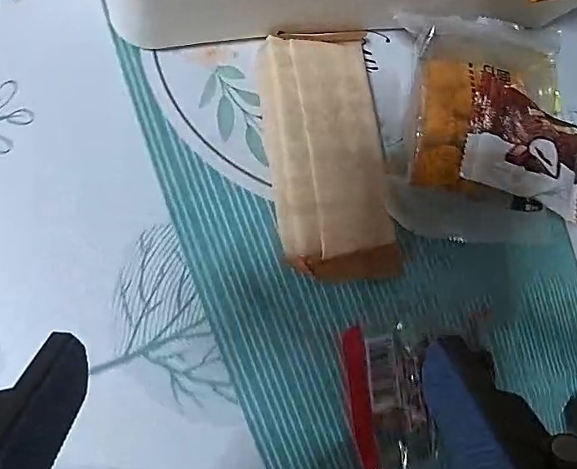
What is the distance between the camera and the point at (196, 288)?
24.1 cm.
Check which of the point at (294, 389) and the point at (509, 404) is farther from the camera.
The point at (294, 389).
What's the 3D distance the point at (294, 389) to the point at (68, 91)?
18.8 cm.
